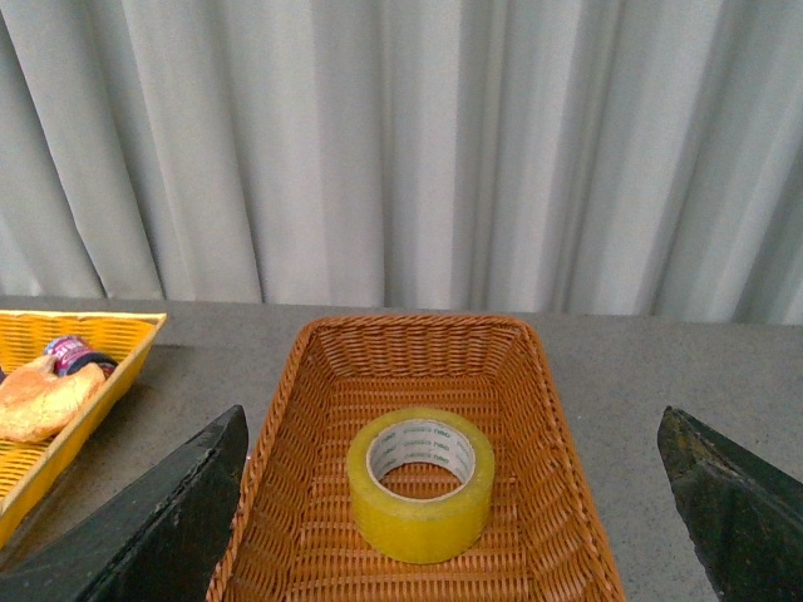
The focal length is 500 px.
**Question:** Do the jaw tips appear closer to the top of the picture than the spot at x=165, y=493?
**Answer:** Yes.

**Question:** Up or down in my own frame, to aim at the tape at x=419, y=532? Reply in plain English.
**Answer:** Direction: down.

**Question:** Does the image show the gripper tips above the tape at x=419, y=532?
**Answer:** Yes.

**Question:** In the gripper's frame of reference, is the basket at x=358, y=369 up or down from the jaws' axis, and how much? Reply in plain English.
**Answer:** Move 26.1 centimeters down.

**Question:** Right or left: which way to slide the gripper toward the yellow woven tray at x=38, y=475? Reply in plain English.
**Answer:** From what I can see, left.

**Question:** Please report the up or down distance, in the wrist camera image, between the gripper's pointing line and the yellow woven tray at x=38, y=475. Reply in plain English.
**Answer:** 23.7 centimeters down relative to the gripper axis.

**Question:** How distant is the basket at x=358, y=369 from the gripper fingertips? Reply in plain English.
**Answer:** I estimate 44.8 centimeters.

